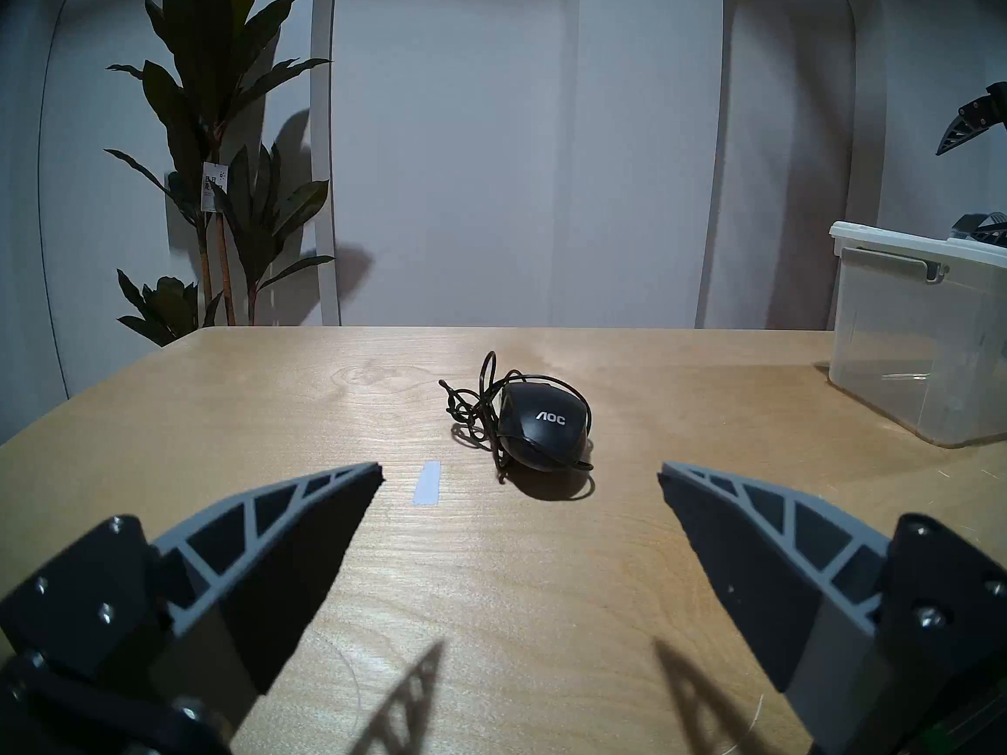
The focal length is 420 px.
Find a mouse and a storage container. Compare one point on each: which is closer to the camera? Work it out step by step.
Mouse: at (543, 422), depth ≈ 24.2 cm
Storage container: at (920, 362), depth ≈ 31.1 cm
Depths: 24.2 < 31.1
Answer: mouse
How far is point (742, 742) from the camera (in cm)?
11.1
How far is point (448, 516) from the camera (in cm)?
22.2
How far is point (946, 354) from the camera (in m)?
0.287
